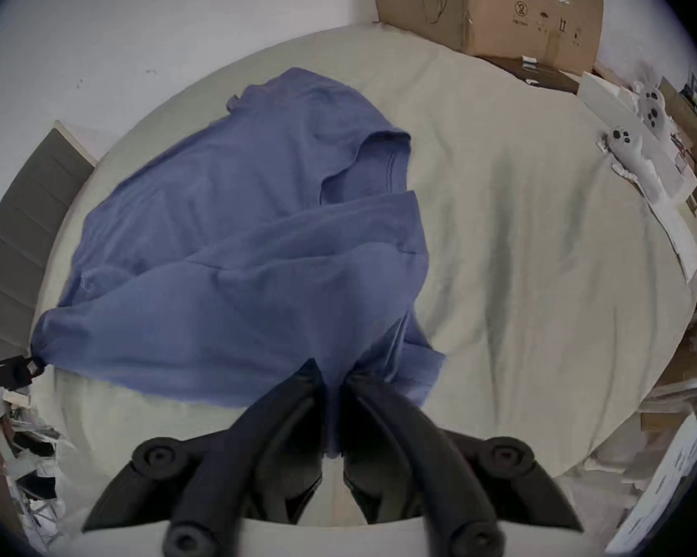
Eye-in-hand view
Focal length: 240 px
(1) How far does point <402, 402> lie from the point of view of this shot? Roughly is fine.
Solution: Approximately 7 cm.
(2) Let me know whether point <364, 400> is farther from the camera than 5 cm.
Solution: yes
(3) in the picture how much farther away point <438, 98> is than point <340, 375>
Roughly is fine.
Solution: Around 14 cm, I think.
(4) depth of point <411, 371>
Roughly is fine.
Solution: Approximately 13 cm.
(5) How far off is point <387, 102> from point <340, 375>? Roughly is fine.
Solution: It comes to 30 cm.
